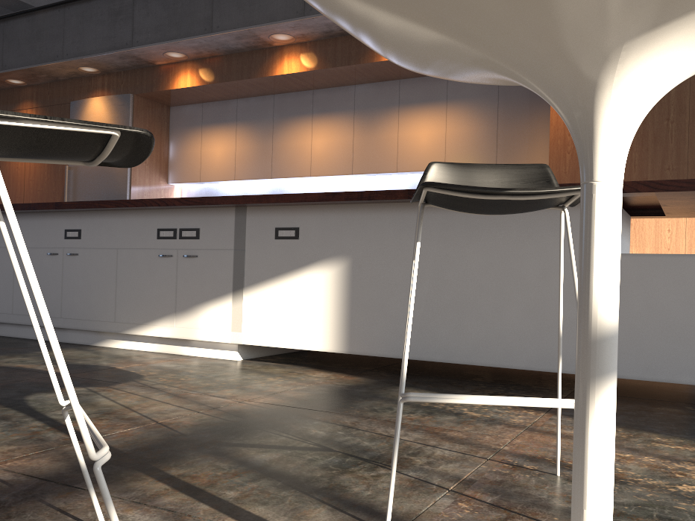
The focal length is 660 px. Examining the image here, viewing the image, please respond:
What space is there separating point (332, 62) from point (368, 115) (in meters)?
0.66

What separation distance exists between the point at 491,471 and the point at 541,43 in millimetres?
1304

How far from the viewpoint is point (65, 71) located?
7496 millimetres

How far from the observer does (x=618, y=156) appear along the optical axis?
825mm

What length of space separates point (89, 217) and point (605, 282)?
4224 mm

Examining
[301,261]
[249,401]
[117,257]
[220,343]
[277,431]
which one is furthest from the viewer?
[117,257]

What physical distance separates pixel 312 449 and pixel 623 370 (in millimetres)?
1604

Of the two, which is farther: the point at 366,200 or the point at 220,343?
the point at 220,343

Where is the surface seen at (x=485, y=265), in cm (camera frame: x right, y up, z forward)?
(67, -3, 318)

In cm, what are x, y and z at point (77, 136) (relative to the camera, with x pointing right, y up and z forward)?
(-39, 18, 96)

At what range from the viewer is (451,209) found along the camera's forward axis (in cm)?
161

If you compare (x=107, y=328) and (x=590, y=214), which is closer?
(x=590, y=214)

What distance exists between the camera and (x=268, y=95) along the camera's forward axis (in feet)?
23.3

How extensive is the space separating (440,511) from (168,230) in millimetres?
3101

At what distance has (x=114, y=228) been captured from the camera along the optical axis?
4381 mm

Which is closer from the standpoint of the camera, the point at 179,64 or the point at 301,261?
the point at 301,261

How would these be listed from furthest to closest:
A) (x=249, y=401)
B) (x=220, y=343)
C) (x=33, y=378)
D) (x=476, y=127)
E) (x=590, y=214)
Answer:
(x=476, y=127), (x=220, y=343), (x=33, y=378), (x=249, y=401), (x=590, y=214)

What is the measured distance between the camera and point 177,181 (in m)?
7.67

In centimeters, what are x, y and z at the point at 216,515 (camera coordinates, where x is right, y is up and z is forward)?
(-28, -54, 140)

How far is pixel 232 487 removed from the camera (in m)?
1.59

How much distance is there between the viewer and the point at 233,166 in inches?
287

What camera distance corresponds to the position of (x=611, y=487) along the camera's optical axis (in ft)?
2.70

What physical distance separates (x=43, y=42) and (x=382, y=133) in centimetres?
388
